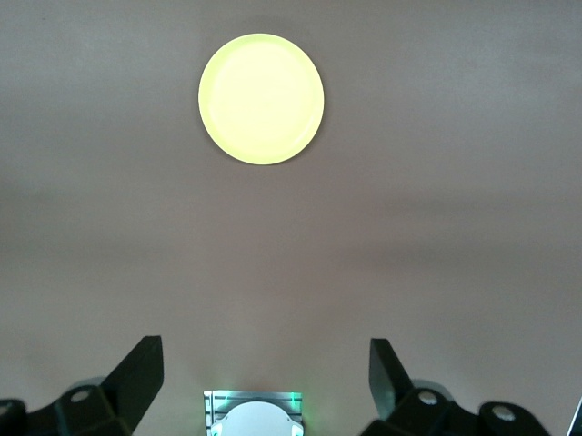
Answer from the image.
The spot at pixel 272,304 appears at a camera distance of 0.631 m.
A string stretched from the spot at pixel 317,393 to the spot at pixel 477,261 would measure 0.393 m.
The spot at pixel 317,393 has a depth from the camera of 0.688 m.
The spot at pixel 411,129 appears at a camera distance of 0.550 m.
The spot at pixel 224,349 appears at a camera distance of 0.655 m.
